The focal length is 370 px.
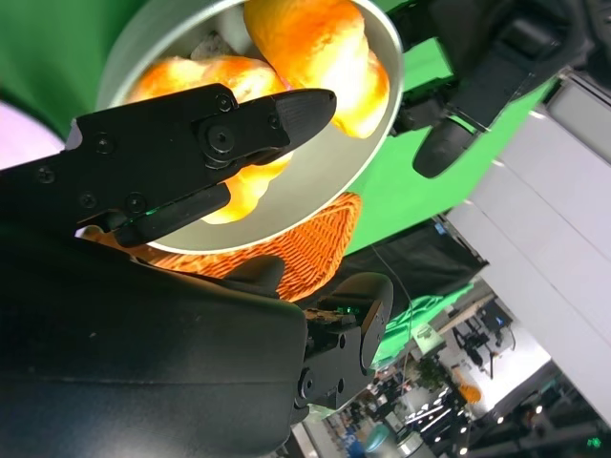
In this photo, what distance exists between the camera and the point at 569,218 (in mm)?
2145

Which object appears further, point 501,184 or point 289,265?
point 501,184

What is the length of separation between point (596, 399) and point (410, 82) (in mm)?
2792

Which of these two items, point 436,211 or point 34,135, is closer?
point 34,135

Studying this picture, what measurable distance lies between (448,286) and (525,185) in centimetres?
157.4

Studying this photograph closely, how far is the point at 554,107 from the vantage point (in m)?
2.051

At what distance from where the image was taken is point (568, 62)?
211mm

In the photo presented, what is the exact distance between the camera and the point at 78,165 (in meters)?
0.064

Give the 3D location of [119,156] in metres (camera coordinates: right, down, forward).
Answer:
(-0.035, -0.013, 0.068)

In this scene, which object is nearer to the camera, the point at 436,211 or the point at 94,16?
the point at 94,16

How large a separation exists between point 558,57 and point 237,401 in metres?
0.242

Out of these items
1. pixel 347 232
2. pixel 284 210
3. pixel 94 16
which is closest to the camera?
pixel 94 16

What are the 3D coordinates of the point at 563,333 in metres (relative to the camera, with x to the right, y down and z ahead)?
(1.615, 0.673, 2.338)

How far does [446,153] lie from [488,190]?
2540 mm

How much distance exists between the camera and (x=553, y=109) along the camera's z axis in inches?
81.01

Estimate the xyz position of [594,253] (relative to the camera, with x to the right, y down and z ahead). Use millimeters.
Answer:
(1615, 143, 2086)

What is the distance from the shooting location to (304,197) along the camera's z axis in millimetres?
317

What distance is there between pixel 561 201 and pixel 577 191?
0.101 m

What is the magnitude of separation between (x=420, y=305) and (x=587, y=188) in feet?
5.294

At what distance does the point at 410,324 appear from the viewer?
1087 millimetres

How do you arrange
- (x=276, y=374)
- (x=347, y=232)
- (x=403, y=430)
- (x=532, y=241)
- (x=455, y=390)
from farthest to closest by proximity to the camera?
(x=455, y=390) → (x=532, y=241) → (x=403, y=430) → (x=347, y=232) → (x=276, y=374)

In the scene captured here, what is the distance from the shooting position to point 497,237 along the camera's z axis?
2542mm

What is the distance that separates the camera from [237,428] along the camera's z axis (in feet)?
0.221
